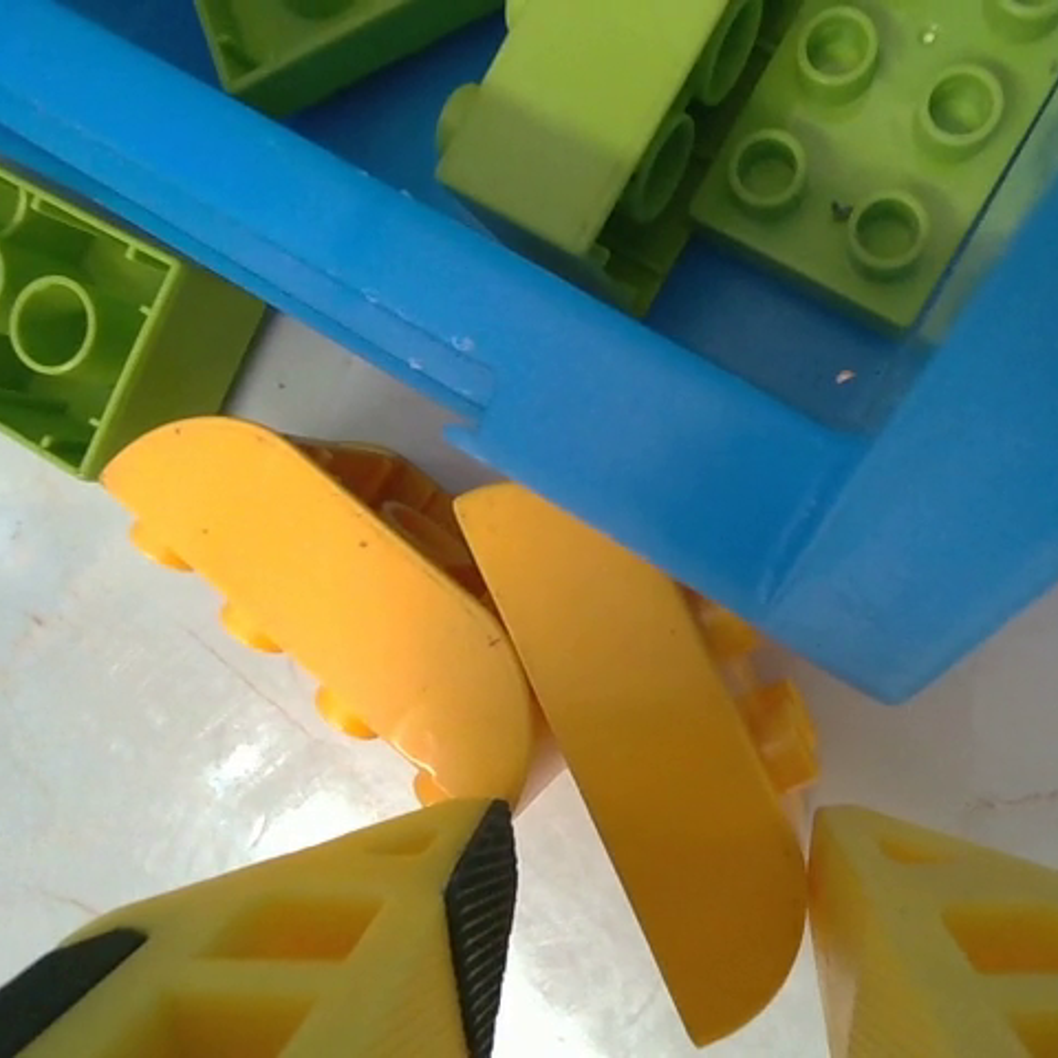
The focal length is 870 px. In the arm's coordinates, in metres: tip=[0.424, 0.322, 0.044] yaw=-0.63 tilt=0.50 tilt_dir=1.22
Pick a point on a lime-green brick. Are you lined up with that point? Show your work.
Lime-green brick: pixel (589, 133)
Going straight down, the gripper lands at: (658, 838)
Gap right in the picture ≈ -0.006 m
Gap up in the picture ≈ 0.073 m
Picture right, in the arm's axes = (cos(yaw), sin(yaw)) = (cos(-0.63), sin(-0.63)) = (0.808, -0.589)
Picture up, in the arm's axes = (-sin(yaw), cos(yaw)) = (0.589, 0.808)
Move = gap right × picture right + gap up × picture up = -0.006 × (0.808, -0.589) + 0.073 × (0.589, 0.808) = (0.038, 0.063) m
Goal = tip + move = (0.424, 0.322) + (0.038, 0.063) = (0.462, 0.385) m
Distance to move = √(0.038² + 0.063²) = 0.074 m
Lined up (within 0.02 m)? 0.074 ≥ 0.02, so no
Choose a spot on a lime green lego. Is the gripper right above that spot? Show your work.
Lime green lego: pixel (89, 340)
Going straight down, the gripper lands at: (658, 838)
Gap right in the picture ≈ -0.076 m
Gap up in the picture ≈ 0.058 m
Picture right, in the arm's axes = (cos(yaw), sin(yaw)) = (cos(-0.63), sin(-0.63)) = (0.808, -0.589)
Picture up, in the arm's axes = (-sin(yaw), cos(yaw)) = (0.589, 0.808)
Move = gap right × picture right + gap up × picture up = -0.076 × (0.808, -0.589) + 0.058 × (0.589, 0.808) = (-0.027, 0.092) m
Goal = tip + move = (0.424, 0.322) + (-0.027, 0.092) = (0.397, 0.414) m
Distance to move = √((-0.027)² + 0.092²) = 0.096 m
Lined up (within 0.02 m)? 0.096 ≥ 0.02, so no
